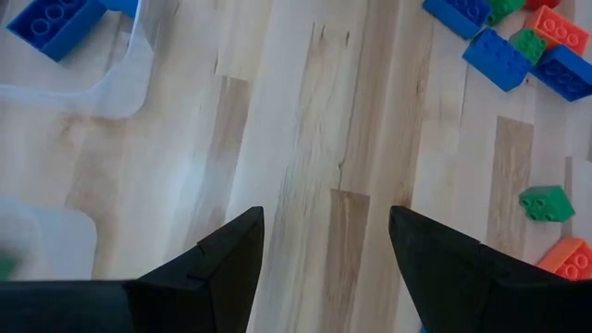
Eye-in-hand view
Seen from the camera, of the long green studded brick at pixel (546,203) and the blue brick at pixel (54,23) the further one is the long green studded brick.
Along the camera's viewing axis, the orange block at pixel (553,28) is 0.325 metres out.
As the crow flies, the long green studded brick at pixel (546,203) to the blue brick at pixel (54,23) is 0.467 metres.
